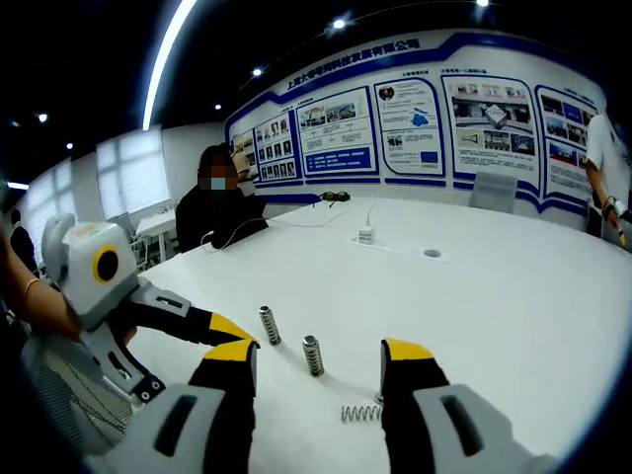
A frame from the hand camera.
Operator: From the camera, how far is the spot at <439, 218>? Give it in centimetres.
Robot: 65.2
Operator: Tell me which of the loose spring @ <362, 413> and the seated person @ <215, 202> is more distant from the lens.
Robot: seated person
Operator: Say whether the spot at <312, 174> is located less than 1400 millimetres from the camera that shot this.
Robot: No.
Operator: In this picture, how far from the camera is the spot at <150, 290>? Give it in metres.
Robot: 0.139
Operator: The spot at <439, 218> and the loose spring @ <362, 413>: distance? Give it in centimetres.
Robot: 68.7
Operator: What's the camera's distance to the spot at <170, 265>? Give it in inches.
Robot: 21.5
